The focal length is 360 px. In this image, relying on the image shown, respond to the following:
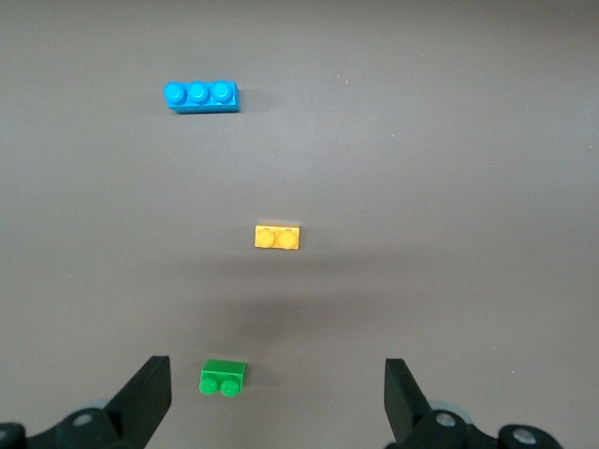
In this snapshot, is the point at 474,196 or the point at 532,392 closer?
the point at 474,196

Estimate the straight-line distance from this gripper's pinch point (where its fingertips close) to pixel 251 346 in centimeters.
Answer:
44.2

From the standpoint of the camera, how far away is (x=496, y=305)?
57.8 cm

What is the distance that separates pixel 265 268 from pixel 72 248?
0.30m

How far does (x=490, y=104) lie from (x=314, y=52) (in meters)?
0.27

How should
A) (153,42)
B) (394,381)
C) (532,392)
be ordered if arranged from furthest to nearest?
1. (532,392)
2. (153,42)
3. (394,381)

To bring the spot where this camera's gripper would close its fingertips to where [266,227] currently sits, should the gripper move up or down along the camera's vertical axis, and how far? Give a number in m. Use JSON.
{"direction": "up", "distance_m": 0.063}

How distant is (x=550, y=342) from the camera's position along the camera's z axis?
0.59m

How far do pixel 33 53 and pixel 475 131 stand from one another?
65.8 cm

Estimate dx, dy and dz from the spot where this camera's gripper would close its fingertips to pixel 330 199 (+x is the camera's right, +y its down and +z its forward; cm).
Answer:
(5.3, -10.6, 38.8)

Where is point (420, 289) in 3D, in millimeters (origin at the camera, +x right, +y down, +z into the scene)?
(187, 96, 573)

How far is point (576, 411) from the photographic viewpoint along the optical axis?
1.981 ft

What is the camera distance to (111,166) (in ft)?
1.78

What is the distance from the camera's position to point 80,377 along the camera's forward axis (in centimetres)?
58.4

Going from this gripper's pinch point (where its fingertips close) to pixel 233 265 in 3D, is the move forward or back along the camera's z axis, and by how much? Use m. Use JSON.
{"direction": "forward", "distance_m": 0.399}

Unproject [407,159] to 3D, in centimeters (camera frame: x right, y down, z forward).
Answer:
(15.9, -10.4, 54.6)

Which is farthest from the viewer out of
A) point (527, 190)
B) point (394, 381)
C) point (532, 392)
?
point (532, 392)

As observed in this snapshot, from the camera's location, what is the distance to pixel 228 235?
55.8 cm

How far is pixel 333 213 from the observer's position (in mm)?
555

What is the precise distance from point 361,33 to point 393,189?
0.23 meters

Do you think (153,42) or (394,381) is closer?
(394,381)

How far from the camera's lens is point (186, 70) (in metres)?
0.53

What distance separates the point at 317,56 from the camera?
0.53 m

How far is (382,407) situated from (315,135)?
1.489 feet

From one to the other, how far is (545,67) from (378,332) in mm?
472

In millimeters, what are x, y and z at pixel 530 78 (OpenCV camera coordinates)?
(338, -224, 533)

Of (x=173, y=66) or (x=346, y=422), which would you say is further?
(x=346, y=422)
